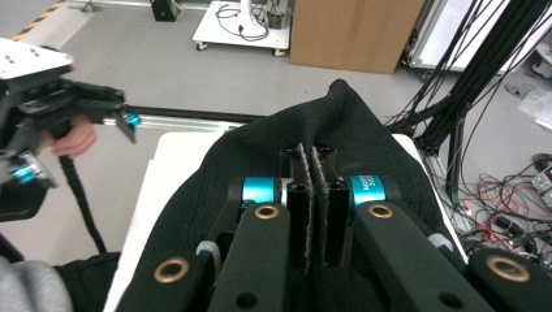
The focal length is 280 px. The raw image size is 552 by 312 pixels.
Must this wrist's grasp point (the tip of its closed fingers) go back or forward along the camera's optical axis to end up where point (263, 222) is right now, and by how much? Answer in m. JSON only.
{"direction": "back", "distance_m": 0.045}

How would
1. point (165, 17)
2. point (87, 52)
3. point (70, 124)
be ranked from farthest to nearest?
point (165, 17), point (87, 52), point (70, 124)

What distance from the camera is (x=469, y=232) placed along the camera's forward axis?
1207 mm

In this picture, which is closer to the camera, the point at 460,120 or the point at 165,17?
the point at 460,120

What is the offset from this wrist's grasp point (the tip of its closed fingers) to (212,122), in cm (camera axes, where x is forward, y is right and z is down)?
(142.9, -35.2, -18.4)

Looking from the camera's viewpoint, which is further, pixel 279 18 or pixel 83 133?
pixel 279 18

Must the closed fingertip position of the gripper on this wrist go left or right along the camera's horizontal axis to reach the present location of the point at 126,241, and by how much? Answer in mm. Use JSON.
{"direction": "left", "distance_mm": 257}

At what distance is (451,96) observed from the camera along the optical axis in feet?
4.241

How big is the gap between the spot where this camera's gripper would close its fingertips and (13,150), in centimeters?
32.0

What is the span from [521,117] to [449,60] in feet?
3.885

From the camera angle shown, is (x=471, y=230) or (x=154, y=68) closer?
(x=471, y=230)

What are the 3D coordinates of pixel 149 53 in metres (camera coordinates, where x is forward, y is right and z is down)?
(1.984, -0.894, -0.716)

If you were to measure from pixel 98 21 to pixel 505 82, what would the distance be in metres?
3.158

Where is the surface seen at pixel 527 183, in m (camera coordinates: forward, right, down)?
(1.447, 1.298, 0.147)

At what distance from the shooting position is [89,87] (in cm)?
34.2

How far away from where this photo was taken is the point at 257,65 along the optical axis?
1.969m

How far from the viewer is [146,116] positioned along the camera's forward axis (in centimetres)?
154.3

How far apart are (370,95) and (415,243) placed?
1.947m

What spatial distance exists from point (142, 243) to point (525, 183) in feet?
5.890

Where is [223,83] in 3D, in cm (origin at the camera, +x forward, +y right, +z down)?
(181.7, -33.8, -46.0)

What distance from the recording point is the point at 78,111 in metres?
0.340

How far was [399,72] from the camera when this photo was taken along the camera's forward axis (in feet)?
6.763

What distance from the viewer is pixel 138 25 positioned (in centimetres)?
223.3

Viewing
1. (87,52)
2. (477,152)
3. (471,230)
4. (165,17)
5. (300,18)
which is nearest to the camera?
(471,230)

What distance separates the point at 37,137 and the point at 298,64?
6.166 ft

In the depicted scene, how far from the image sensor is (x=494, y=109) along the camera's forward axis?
1850 mm

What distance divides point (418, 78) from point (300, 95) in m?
0.917
